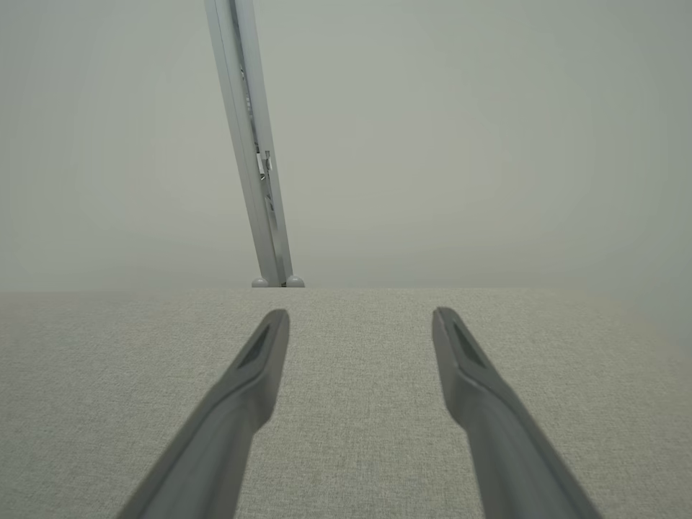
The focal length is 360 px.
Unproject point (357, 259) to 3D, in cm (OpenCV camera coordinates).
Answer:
(2.5, -0.1, 75.3)

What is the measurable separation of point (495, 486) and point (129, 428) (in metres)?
0.286

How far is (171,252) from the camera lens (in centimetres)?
79.8

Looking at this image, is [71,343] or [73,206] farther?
[73,206]

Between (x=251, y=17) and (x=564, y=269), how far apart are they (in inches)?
28.25

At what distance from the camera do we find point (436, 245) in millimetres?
712

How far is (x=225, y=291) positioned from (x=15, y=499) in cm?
29.7

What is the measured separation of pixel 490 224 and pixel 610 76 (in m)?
0.287

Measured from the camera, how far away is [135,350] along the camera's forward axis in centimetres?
34.8

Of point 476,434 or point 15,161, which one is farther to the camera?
point 15,161

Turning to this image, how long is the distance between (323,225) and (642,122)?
575 millimetres

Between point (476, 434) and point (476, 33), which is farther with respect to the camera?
point (476, 33)

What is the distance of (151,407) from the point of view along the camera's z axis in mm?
275

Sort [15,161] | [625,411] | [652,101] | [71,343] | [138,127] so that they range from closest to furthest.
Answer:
[625,411]
[71,343]
[652,101]
[138,127]
[15,161]

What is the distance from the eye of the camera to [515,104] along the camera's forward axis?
0.593 meters

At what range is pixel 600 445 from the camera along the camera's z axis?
0.749ft

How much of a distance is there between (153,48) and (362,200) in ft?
1.444

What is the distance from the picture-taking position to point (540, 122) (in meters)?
0.596

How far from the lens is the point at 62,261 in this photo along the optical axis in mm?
848

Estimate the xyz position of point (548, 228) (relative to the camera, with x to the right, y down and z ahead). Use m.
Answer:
(0.381, -0.058, 0.664)

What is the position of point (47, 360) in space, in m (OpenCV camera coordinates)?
(-0.293, 0.099, 0.343)

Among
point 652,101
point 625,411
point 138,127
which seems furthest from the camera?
point 138,127

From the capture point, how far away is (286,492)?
0.682 feet
